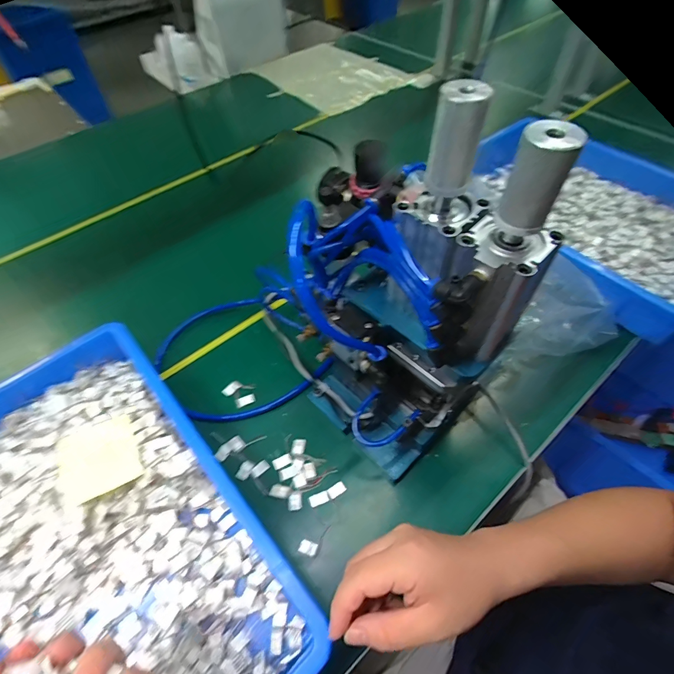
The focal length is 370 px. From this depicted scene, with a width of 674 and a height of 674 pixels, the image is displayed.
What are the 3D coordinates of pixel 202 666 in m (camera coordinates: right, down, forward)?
(-0.117, 0.288, 0.323)

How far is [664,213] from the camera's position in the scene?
25.13 inches

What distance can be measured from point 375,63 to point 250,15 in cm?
39.5

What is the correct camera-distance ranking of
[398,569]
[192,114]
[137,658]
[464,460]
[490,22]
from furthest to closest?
[192,114], [490,22], [464,460], [137,658], [398,569]

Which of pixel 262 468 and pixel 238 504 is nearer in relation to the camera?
pixel 238 504

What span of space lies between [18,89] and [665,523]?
1697mm

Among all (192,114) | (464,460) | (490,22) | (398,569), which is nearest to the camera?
(398,569)

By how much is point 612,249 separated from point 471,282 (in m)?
0.523

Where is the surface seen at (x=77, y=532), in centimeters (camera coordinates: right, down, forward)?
(-26.2, 19.7, 37.3)

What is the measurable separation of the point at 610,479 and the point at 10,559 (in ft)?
3.069

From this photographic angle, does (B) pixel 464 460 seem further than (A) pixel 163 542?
Yes

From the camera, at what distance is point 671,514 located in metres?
0.335

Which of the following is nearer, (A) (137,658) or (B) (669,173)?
(A) (137,658)

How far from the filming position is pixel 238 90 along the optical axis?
1127 millimetres

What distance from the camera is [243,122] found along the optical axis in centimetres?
120.5

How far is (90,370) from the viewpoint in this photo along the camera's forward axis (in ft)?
1.564

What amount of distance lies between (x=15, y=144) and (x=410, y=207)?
121.6 centimetres

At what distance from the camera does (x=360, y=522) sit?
0.399 meters

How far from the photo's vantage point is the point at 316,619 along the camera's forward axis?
0.955 feet

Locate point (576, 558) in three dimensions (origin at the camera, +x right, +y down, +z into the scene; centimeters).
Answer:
(20.4, 18.8, 31.4)

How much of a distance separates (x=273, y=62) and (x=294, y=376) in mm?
1194

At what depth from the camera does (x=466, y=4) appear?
3.970 feet

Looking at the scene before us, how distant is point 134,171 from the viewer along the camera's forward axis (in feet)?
2.958
